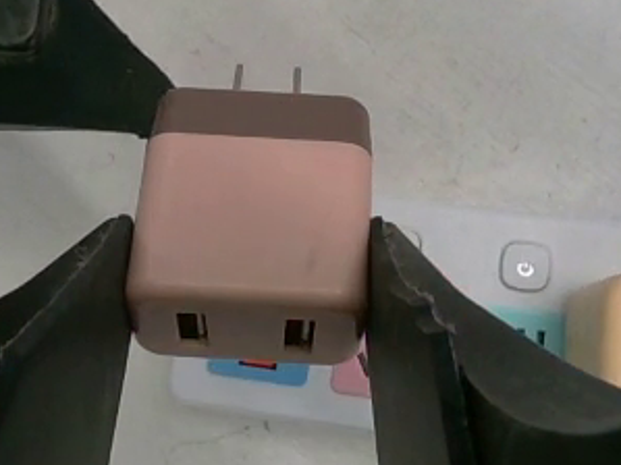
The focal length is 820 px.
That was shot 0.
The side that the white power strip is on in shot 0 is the right.
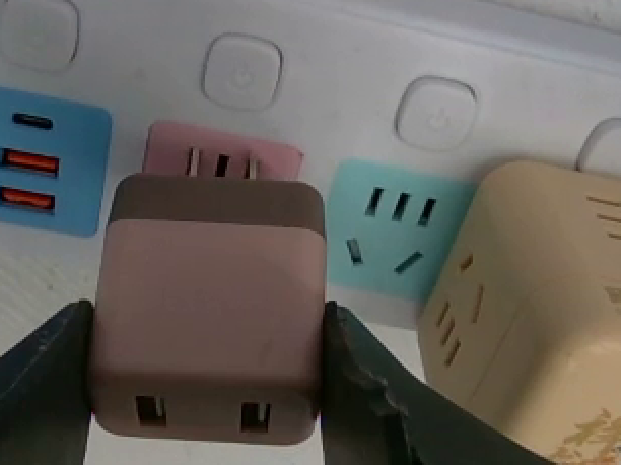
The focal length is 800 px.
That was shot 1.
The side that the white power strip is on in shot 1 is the right.
